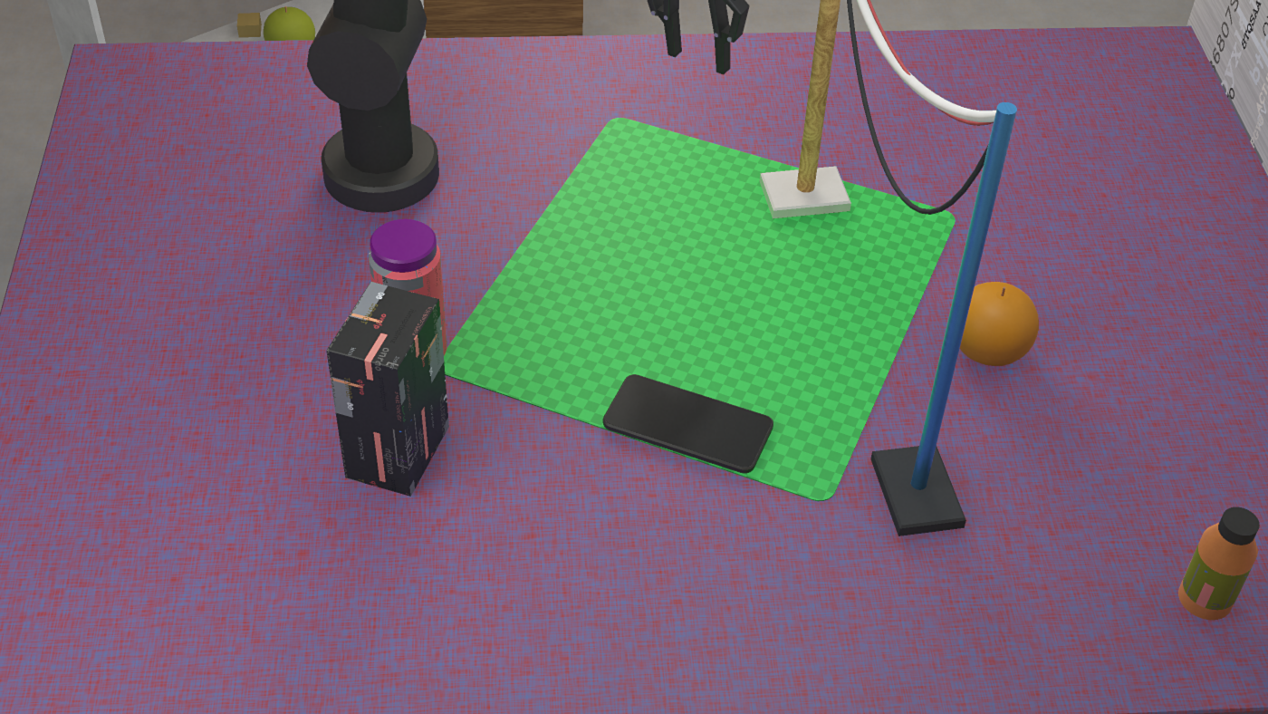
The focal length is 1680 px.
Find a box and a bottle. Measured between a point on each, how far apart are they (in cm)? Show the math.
Box: at (389, 387), depth ≈ 141.1 cm
Bottle: at (1220, 564), depth ≈ 139.2 cm
Offset in the image plane ≈ 70.8 cm
Depth offset = 141.1 − 139.2 = 1.9 cm
Distance = √(offset in the image plane² + depth offset²) = √(70.8² + 1.9²) = 70.8 cm
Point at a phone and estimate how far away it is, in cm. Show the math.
Pixel: (688, 423)
Opposite edges: (613, 398), (764, 447)
Apparent size = √((764 − 613)² + (447 − 398)²) = 159 px
Physical size ≈ 15.1 cm
Distance = focal length × physical size / apparent size = 1680 × 15.1 / 159 = 159.5 cm
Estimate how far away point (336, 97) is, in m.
1.684
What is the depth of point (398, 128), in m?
1.741
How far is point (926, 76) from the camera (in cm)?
197.4
